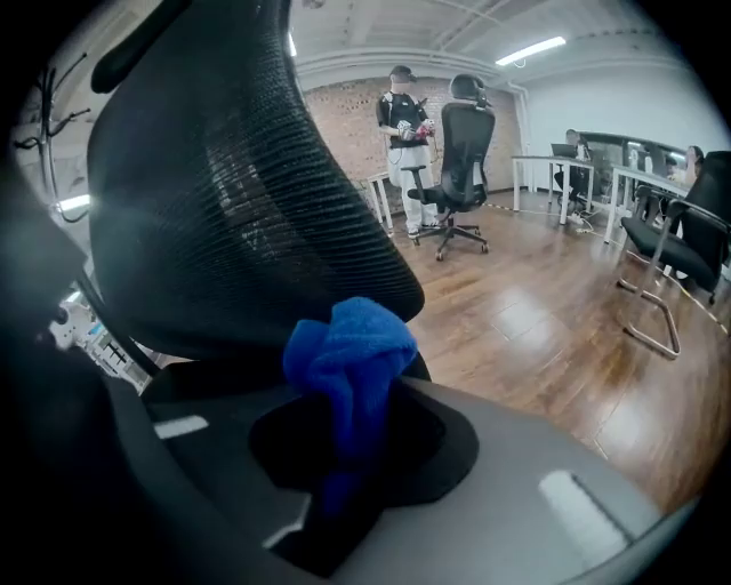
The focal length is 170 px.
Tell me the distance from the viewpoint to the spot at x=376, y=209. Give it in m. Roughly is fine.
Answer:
Roughly 2.31 m from the viewpoint.
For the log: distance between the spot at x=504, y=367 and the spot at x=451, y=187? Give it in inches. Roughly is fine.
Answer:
Somewhere around 43 in.
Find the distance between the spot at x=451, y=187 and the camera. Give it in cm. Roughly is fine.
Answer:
101 cm from the camera.
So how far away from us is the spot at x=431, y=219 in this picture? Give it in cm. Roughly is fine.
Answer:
It's about 173 cm away.
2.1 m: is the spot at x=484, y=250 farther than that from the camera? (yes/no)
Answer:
No.
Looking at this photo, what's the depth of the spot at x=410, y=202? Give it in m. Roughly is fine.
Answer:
Looks like 1.66 m.
